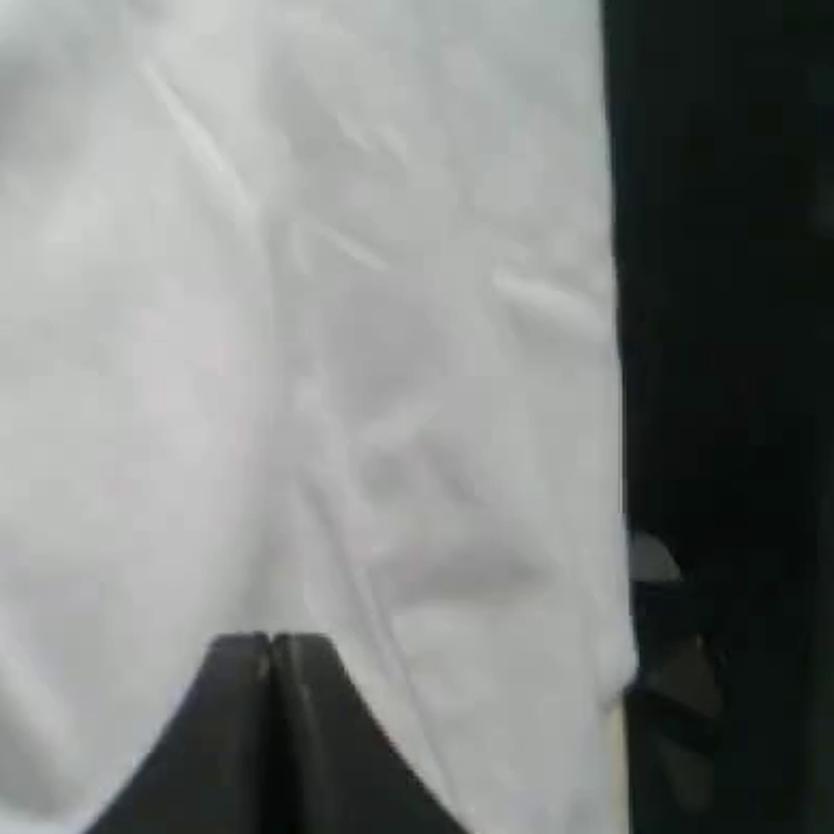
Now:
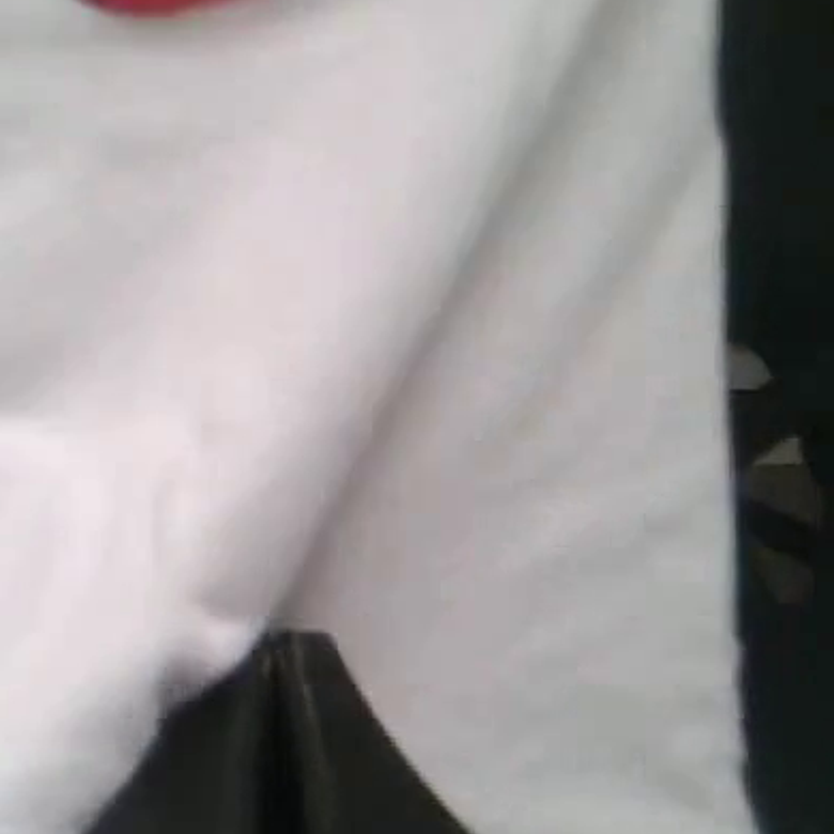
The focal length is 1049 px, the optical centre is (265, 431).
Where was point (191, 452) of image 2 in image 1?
hidden
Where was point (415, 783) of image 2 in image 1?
on the gripper
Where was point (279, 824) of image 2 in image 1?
on the gripper
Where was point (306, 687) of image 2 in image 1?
on the gripper
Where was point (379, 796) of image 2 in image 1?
on the gripper
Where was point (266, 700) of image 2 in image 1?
on the gripper
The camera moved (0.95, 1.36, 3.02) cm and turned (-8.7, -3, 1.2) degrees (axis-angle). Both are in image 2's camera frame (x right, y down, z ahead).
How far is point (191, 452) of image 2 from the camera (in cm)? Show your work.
In image 1: hidden, so can't triangulate
Estimated depth ≈ 12.6 cm
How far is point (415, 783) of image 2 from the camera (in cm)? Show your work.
In image 1: it moves with the camera, so can't triangulate
Estimated depth ≈ 8.4 cm
